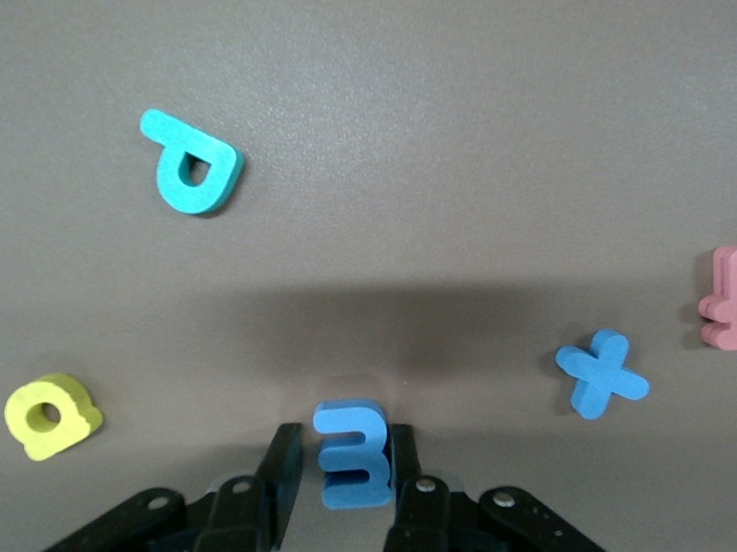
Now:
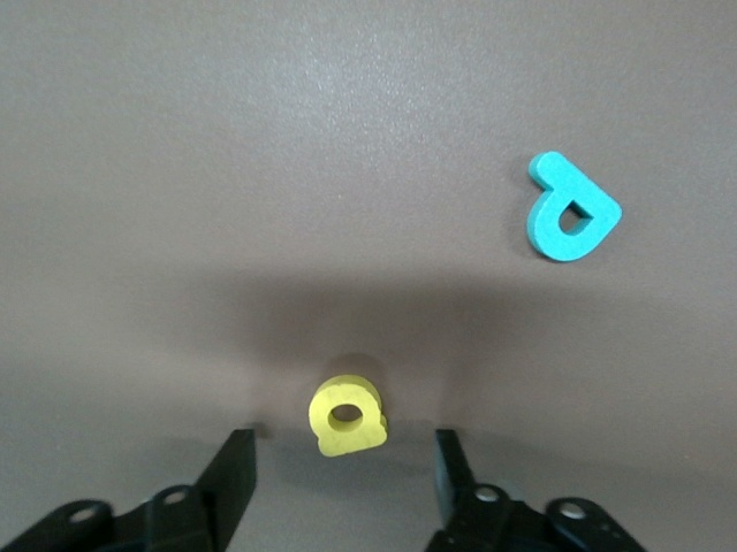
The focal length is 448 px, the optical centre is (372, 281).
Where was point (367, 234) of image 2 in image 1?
[20, 231]
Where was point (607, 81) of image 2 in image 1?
[198, 30]
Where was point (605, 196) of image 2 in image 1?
[213, 140]
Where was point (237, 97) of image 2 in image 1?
out of view
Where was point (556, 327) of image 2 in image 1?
[229, 281]
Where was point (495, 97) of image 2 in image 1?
[98, 71]
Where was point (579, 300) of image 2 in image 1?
[243, 250]
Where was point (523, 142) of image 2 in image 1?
[138, 108]
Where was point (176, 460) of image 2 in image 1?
out of view
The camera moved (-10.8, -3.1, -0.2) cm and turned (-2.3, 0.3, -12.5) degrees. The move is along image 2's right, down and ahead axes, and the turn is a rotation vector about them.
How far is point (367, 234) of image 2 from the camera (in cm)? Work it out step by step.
In image 1: (20, 231)
Lens distortion: small
Without the rotation = (20, 231) rotated by (2.3, -0.3, 12.5) degrees = (35, 136)
Shift in x = 35 - 367 = -332 px
Pixels from centre = 35 - 372 = -337 px
Depth = (focal length * move right - pixels from centre * move ahead) / shift = (448 * (-10.8) - (-337) * (-0.2)) / (-332) = (-4838.4 - 67.4) / (-332) = -4905.8 / (-332) = 14.8 cm
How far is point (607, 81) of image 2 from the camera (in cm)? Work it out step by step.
In image 1: (198, 30)
Lens distortion: small
Without the rotation = (198, 30) rotated by (2.3, -0.3, 12.5) degrees = (253, -28)
Shift in x = 253 - 607 = -354 px
Pixels from centre = 253 - 372 = -119 px
Depth = (focal length * move right - pixels from centre * move ahead) / shift = (448 * (-10.8) - (-119) * (-0.2)) / (-354) = (-4838.4 - 23.8) / (-354) = -4862.2 / (-354) = 13.7 cm
